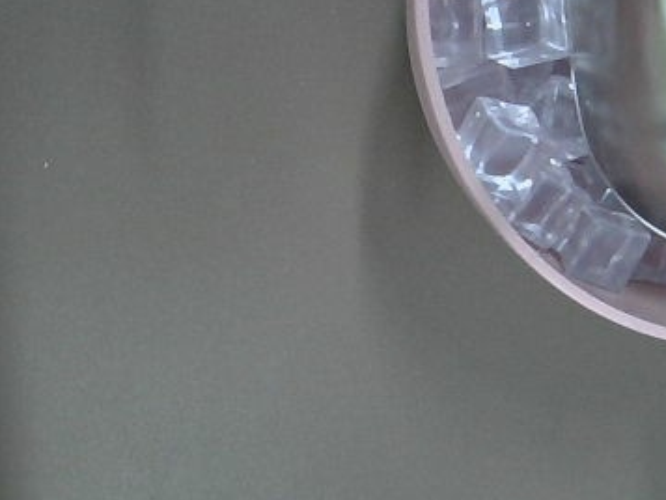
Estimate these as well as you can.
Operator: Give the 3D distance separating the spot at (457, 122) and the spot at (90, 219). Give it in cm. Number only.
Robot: 13.6
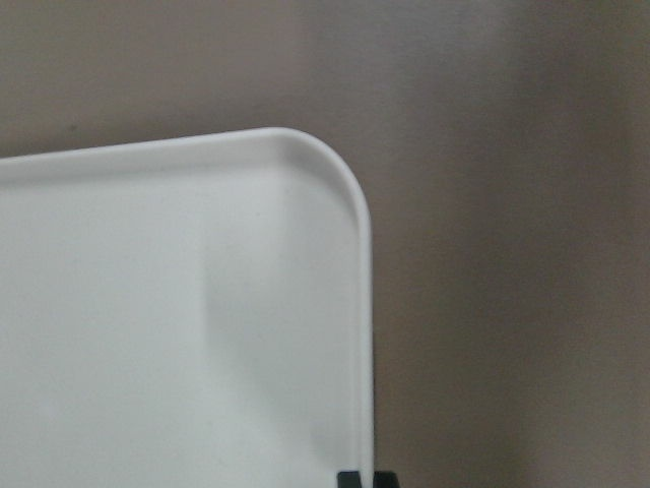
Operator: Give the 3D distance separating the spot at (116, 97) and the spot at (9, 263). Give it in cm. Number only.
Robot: 9.5
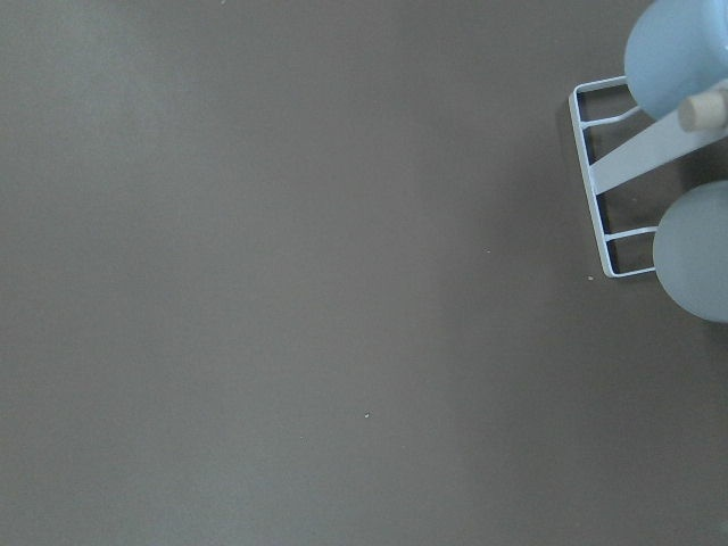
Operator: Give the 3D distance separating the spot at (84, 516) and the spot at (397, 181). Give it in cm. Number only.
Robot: 35.7
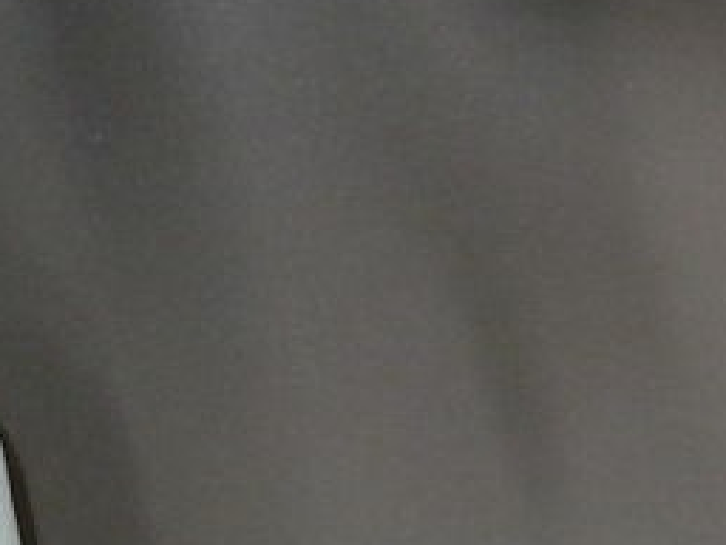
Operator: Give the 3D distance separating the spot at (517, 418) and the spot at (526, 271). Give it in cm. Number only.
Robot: 2.8
